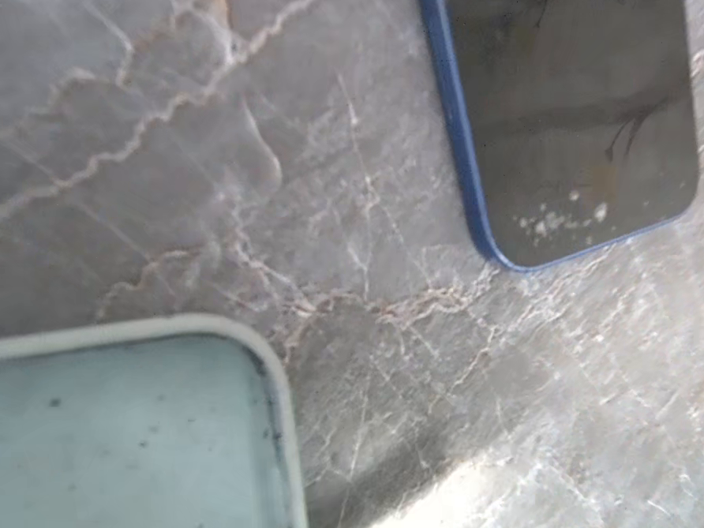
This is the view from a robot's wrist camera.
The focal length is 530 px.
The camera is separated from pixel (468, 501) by 12cm.
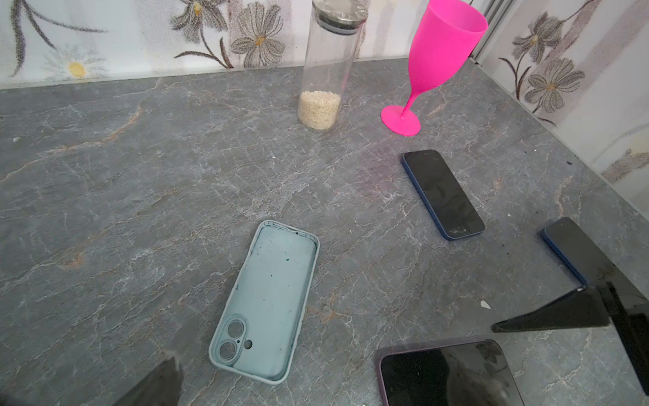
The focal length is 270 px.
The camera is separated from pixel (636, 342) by 17cm.
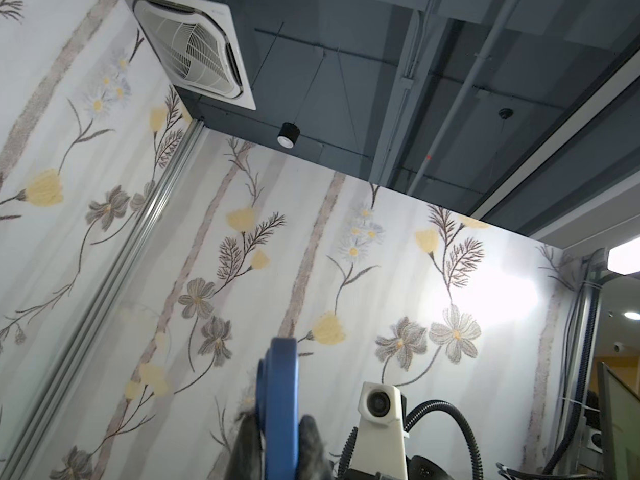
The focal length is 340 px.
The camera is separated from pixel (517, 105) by 307cm.
